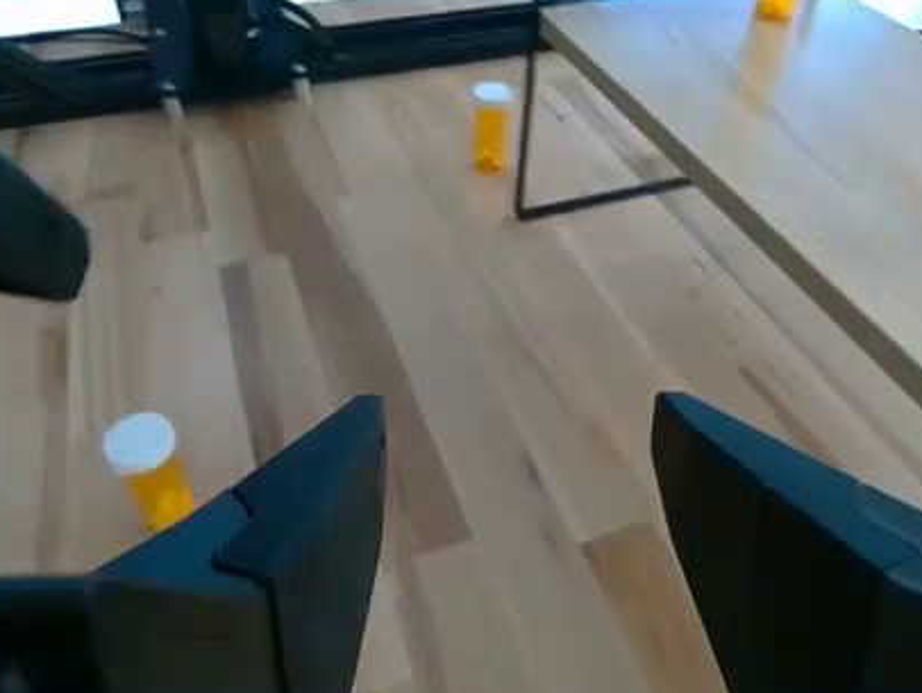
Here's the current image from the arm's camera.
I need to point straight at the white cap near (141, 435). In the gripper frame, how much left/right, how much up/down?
Left 0.141 metres and down 0.102 metres
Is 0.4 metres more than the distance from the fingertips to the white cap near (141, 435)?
Yes
